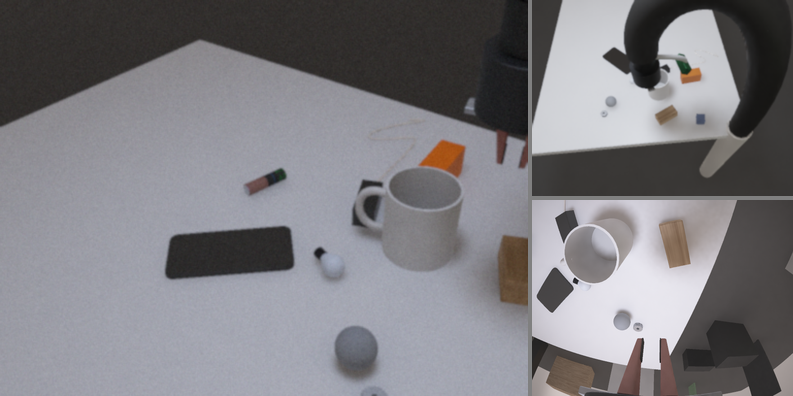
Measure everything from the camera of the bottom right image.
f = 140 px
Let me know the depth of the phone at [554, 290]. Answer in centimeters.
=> 27.8 centimeters
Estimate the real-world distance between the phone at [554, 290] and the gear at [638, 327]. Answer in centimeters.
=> 24.9 centimeters
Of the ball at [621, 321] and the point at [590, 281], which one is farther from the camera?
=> The ball at [621, 321]
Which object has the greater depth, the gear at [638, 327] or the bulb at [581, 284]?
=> The gear
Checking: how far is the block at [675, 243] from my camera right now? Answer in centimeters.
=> 20.1 centimeters
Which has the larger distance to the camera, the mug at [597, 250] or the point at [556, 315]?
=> The point at [556, 315]
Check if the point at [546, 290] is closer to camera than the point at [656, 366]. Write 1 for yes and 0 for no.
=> 1
